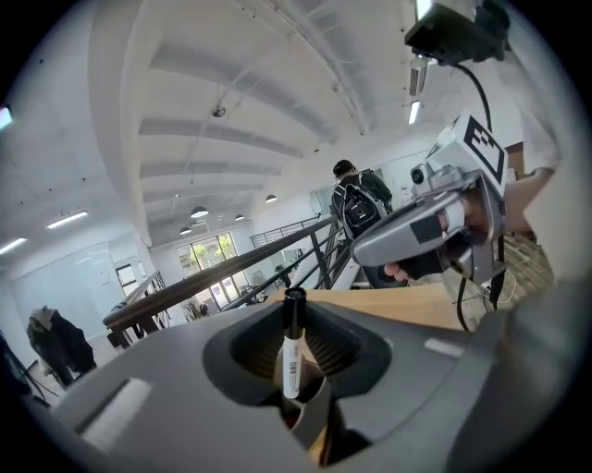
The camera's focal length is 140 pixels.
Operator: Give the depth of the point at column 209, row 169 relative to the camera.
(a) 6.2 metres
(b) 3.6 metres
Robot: b
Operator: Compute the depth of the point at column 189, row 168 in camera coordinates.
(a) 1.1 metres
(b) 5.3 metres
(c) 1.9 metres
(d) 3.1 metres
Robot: d
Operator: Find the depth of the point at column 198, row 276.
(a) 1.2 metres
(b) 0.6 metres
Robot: b
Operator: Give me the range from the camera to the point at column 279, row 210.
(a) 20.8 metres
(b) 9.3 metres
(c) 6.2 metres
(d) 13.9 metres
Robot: c
